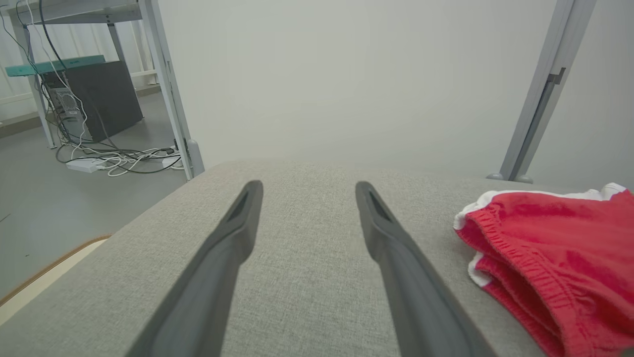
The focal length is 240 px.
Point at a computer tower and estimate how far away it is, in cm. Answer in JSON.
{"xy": [100, 82], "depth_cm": 148.9}
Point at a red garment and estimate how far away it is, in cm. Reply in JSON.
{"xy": [564, 271], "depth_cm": 15.7}
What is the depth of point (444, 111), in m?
0.60
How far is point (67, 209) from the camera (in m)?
0.98
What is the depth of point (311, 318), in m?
0.19
